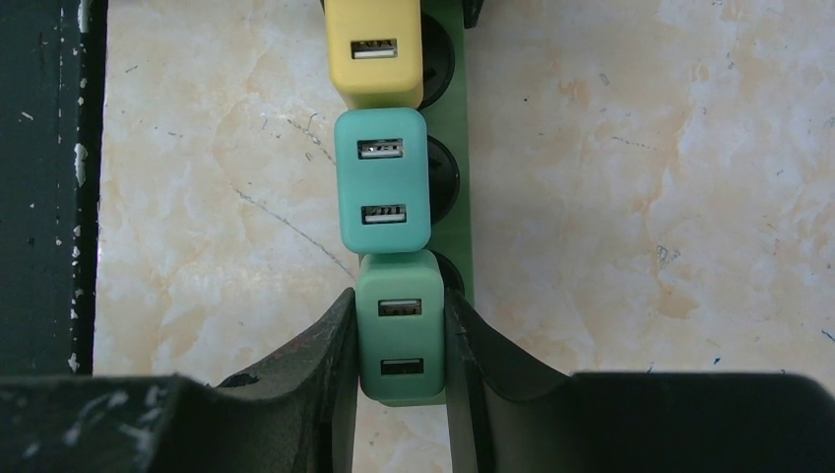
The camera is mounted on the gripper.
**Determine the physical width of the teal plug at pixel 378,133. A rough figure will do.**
about 1 inch

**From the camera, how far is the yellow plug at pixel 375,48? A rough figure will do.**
about 4 inches

